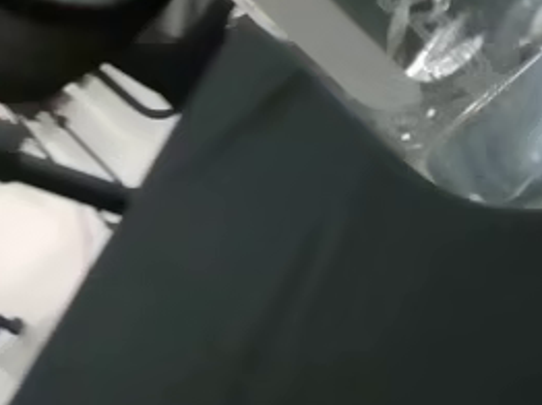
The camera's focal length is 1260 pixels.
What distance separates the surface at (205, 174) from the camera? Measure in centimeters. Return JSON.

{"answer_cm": 61.5}

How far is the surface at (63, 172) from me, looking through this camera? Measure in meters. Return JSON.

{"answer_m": 0.731}

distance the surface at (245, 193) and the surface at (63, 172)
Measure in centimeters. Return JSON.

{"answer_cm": 21.7}

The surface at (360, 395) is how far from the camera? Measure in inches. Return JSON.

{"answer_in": 13.4}

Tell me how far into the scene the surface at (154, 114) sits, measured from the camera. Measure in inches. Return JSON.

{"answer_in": 100.3}

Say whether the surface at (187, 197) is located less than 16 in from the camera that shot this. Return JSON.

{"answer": false}

